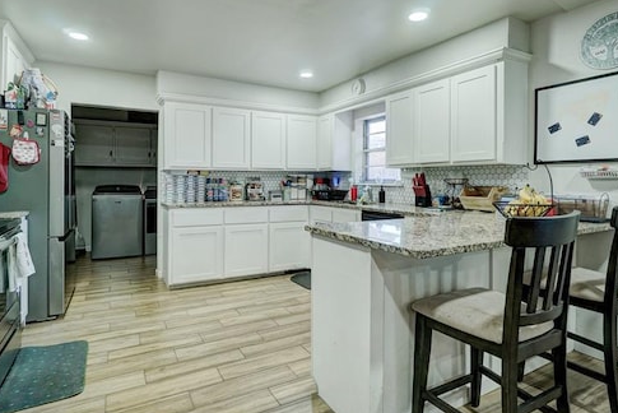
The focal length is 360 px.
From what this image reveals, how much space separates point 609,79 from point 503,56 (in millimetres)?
683

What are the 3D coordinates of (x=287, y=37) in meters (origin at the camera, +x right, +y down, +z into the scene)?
(-0.19, -1.49, 3.13)

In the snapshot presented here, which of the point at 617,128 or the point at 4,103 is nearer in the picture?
the point at 617,128

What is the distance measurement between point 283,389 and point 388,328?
32.1 inches

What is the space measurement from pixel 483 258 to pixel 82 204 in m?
6.31

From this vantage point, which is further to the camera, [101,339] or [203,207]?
[203,207]

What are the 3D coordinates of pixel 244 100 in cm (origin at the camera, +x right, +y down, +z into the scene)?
(-81, -133, 445)

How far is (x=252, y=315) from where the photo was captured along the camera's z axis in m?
3.22

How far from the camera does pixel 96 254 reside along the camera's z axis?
5481mm

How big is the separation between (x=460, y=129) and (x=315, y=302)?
2.05 meters

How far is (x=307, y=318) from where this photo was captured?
314 cm

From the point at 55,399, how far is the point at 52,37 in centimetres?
291

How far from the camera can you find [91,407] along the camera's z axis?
1930mm

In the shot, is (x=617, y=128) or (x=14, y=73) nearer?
(x=617, y=128)

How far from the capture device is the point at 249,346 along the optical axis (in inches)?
104

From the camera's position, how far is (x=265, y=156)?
4659 millimetres

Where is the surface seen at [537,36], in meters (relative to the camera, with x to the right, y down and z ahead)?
(1.79, -1.34, 2.79)

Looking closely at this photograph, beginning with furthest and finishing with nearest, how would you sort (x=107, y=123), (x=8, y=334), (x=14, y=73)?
(x=107, y=123) > (x=14, y=73) > (x=8, y=334)

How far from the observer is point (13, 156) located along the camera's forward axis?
113 inches

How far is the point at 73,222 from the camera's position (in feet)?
12.9

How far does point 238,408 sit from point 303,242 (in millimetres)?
2844

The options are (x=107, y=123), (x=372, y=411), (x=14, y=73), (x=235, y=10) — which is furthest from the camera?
(x=107, y=123)

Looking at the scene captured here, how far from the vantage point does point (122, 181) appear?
6332mm
